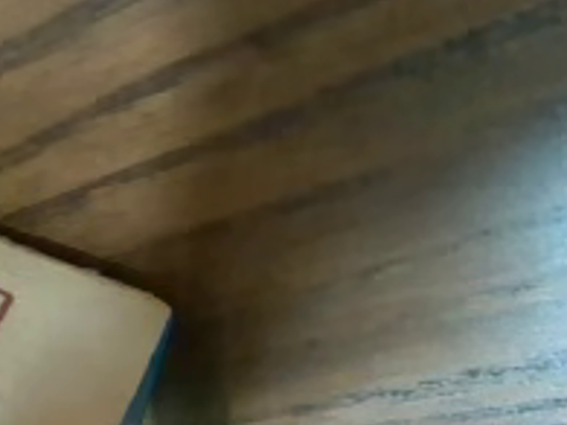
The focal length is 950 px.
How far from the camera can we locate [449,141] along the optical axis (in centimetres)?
7.1

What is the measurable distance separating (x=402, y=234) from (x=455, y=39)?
0.061 feet

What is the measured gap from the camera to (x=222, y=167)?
7.6 centimetres

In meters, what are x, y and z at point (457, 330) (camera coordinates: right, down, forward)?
(0.015, 0.010, 0.084)

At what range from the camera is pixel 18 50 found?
7.1cm

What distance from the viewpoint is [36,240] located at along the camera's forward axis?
0.279 feet

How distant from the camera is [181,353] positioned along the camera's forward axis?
93 mm

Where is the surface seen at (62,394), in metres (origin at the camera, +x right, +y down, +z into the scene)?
(-0.018, 0.015, 0.075)

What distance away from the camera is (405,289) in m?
0.082

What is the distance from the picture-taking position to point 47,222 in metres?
0.083

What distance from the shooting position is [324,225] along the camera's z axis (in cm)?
7.8

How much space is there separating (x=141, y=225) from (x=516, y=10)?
0.036 m

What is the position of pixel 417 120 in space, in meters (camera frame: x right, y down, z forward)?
(0.010, -0.007, 0.070)

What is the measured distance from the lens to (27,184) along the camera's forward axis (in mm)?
81
